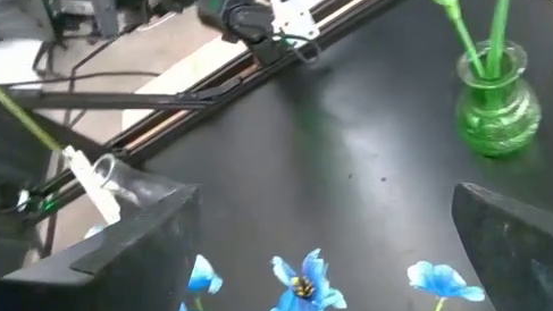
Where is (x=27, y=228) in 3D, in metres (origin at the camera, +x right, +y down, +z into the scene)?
(-0.504, 0.148, 0.786)

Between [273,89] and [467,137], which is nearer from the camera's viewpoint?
[467,137]

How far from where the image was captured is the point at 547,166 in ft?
1.14

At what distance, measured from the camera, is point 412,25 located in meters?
0.50

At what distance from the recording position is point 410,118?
447 millimetres

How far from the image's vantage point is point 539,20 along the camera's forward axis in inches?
16.05

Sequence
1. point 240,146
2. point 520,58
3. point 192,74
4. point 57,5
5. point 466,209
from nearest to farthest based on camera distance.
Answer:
point 466,209 → point 520,58 → point 57,5 → point 240,146 → point 192,74

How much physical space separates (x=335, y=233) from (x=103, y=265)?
39.5 centimetres

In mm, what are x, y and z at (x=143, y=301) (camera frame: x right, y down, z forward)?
(-26, 29, 75)

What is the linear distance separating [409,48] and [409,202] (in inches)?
8.61

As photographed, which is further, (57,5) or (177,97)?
(177,97)

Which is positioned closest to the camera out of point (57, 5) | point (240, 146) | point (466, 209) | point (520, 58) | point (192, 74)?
point (466, 209)

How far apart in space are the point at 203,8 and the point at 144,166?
326 millimetres

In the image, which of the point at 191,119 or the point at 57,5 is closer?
the point at 57,5

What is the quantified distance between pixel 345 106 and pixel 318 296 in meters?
0.37

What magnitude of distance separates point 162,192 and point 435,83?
1.318ft

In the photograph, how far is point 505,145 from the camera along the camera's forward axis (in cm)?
34.4

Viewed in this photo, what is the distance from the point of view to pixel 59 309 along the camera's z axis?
0.05 meters

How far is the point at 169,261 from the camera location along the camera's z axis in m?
0.09

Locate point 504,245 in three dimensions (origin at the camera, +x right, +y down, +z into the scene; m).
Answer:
(0.052, 0.021, 0.082)

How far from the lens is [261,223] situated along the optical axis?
50.0 centimetres

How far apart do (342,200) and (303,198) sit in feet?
0.18

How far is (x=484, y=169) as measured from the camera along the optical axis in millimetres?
379
